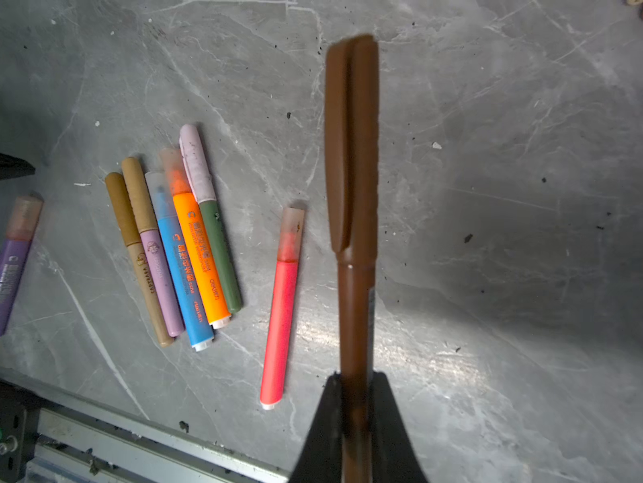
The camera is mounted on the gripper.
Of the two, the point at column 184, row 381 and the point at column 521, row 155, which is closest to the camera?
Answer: The point at column 521, row 155
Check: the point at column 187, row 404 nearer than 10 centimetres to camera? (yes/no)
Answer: No
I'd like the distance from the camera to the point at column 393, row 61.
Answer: 17.7 centimetres
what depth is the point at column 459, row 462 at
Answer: 17.0 centimetres
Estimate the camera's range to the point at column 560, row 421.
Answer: 15.1 centimetres
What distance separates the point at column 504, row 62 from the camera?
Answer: 15.5 centimetres
